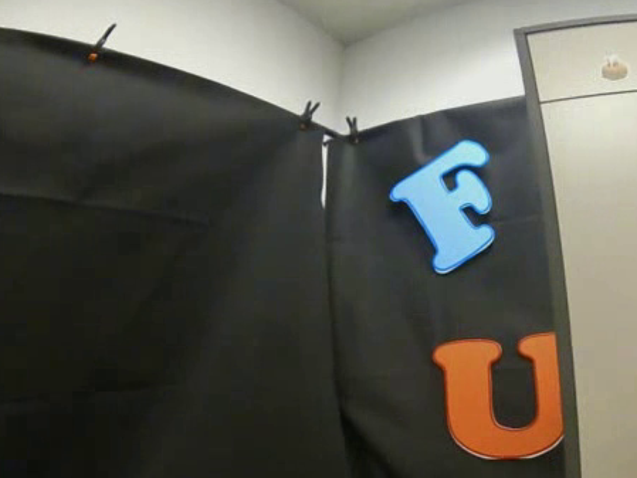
Question: Determine whether the surface at (x=458, y=136) is located at a distance greater than 48 cm from the camera. Return a boolean.
Answer: True

Question: So how far away from us is the surface at (x=529, y=352) in this picture, in centimeters? Digits only.
Answer: 86.6

Question: How far back from the lens is the surface at (x=546, y=372), in centimeters? Digits only.
Answer: 83.3

Question: What's the z-distance of the surface at (x=230, y=138) from the camera, in centimeters? Digits only.
Answer: 101.0

